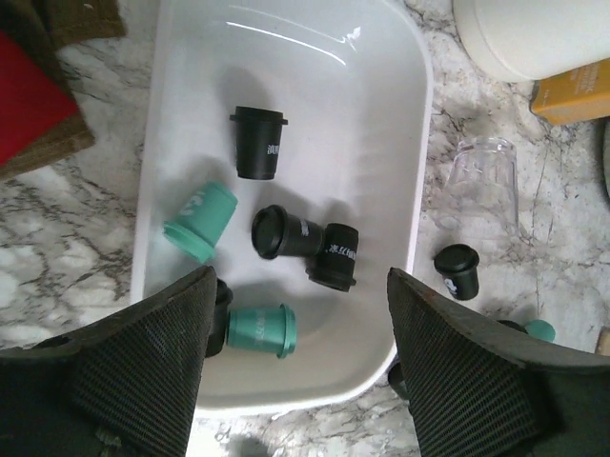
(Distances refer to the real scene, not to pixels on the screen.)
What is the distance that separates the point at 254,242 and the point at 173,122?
0.298 feet

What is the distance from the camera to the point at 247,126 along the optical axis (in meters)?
0.22

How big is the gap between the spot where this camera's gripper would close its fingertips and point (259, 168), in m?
0.10

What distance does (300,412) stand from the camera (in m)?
0.29

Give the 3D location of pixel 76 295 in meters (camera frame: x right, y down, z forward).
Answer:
(-0.136, 0.039, 0.220)

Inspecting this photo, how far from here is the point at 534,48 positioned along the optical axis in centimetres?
29.0

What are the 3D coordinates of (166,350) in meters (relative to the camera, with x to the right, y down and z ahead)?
(-0.036, 0.031, 0.095)

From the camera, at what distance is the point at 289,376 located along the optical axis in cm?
23.5

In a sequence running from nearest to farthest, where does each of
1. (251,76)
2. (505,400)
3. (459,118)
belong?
(505,400)
(251,76)
(459,118)

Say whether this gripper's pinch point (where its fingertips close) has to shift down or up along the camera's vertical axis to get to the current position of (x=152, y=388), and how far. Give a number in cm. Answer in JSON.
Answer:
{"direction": "down", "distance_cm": 2.0}

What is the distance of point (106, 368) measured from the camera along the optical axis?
6.7cm

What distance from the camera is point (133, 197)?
23.0cm

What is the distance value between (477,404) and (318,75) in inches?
9.56

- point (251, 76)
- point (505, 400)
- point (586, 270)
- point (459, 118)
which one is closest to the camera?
point (505, 400)

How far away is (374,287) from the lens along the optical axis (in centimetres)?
26.2

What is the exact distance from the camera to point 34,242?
210 millimetres

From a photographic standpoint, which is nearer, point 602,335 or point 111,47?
point 111,47

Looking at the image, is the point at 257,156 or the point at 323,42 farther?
the point at 323,42

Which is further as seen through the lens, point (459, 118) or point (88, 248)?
point (459, 118)

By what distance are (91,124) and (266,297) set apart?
156 mm

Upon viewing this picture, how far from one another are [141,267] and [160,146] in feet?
0.30

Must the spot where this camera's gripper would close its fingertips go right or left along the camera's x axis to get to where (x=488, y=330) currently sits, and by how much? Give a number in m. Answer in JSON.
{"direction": "right", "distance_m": 0.048}

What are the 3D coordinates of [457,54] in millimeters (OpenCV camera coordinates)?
(135, -155, 327)

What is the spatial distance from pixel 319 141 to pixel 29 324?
0.21 m

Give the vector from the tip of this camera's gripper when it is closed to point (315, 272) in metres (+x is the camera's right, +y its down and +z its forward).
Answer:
(0.014, 0.011, 0.103)

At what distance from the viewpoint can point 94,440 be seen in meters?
0.07

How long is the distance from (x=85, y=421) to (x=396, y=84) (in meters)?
0.25
